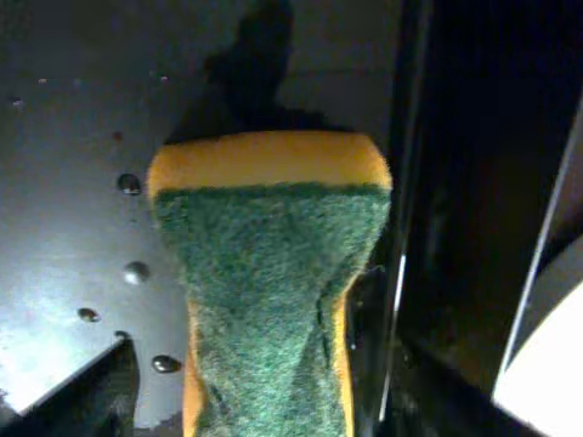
Less than 0.2m between the lens and the spot at 128,289?
=> yes
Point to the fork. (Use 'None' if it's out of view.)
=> None
How distant is the spot at 320,316 from the spot at 351,298? Give it in m. Round it. Just the number.
=> 0.04
Any sponge in view?
=> yes
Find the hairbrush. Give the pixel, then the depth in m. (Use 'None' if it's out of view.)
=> None
